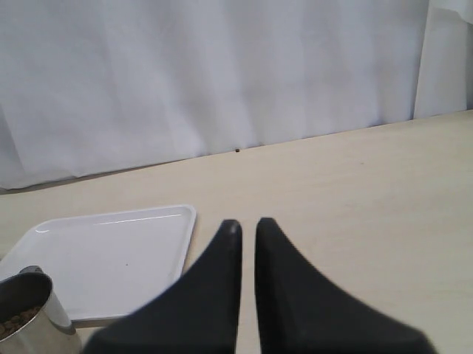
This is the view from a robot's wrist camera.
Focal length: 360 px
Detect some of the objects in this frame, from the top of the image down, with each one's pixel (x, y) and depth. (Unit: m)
1. white curtain: [87, 86]; 0.617 m
2. white tray: [104, 266]; 0.458 m
3. silver metal cup: [50, 331]; 0.314 m

